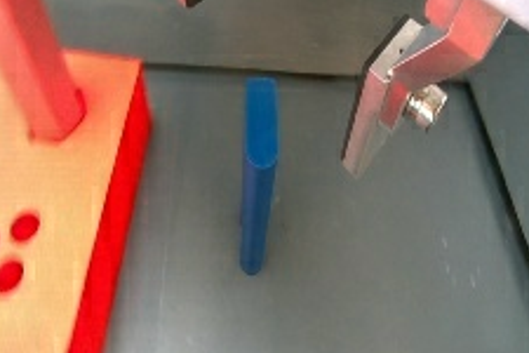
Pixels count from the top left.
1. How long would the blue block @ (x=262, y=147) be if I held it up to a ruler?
Roughly 0.104 m.
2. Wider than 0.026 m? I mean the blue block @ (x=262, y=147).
no
